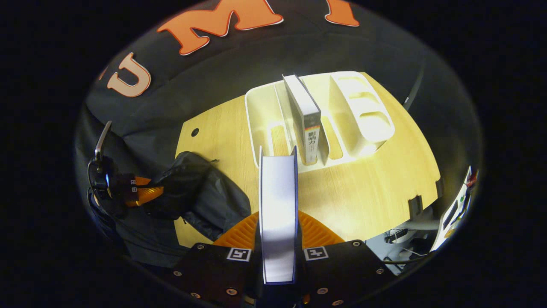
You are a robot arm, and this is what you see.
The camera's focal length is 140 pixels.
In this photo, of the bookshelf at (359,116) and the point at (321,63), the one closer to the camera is the bookshelf at (359,116).
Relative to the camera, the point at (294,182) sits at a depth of 0.130 metres.
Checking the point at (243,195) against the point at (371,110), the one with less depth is the point at (371,110).
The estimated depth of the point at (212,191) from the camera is 0.398 metres.
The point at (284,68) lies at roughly 0.456 metres from the camera.
